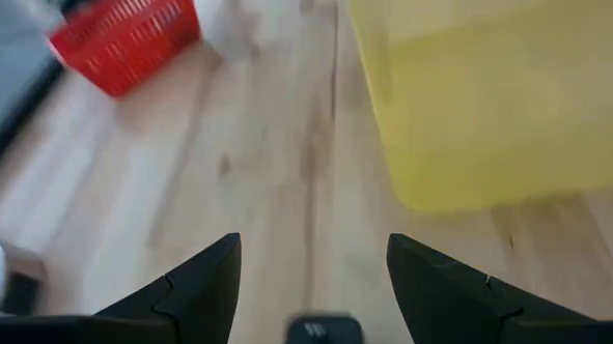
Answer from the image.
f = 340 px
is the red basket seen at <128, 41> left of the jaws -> yes
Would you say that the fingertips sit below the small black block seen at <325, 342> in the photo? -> No.
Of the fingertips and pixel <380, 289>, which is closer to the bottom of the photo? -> Pixel <380, 289> is nearer the bottom of the photo than the fingertips.
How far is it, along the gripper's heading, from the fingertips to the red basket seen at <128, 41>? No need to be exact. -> Close to 0.27 metres.
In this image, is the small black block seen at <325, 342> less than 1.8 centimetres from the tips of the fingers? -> no
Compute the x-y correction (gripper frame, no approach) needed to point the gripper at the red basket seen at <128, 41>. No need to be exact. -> It's 0.17 metres to the left and 0.08 metres up in the gripper's frame.
